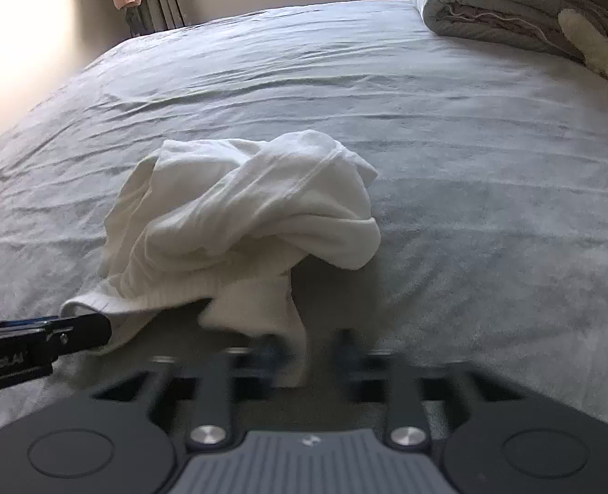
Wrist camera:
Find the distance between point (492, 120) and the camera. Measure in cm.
About 30.1 centimeters
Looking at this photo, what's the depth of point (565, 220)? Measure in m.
About 0.191 meters
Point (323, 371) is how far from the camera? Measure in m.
About 0.154 meters
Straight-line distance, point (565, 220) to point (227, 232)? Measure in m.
About 0.225 meters
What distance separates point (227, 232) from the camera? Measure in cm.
About 15.6 centimeters
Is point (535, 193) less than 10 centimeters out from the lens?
No
